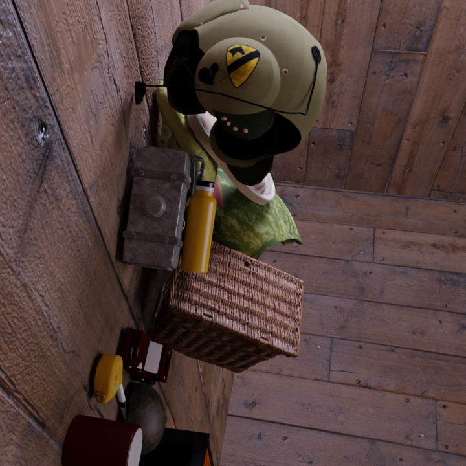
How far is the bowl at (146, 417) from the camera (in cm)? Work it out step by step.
Edges: (129, 382), (157, 446)
Real span ≈ 11.8 cm
Span in the image = √((157 − 129)² + (446 − 382)²) = 70 px
Focal length ≈ 590 px
Distance from the camera = focal length × real span ÷ span in the image = 590 × 11.8 ÷ 70 = 99.5 cm
